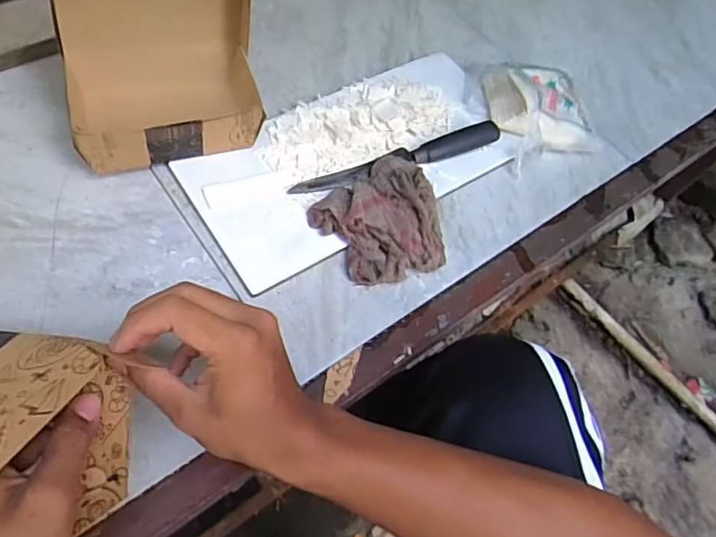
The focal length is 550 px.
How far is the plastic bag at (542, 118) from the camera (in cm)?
66.9
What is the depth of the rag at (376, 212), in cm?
55.9
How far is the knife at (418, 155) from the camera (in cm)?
60.4
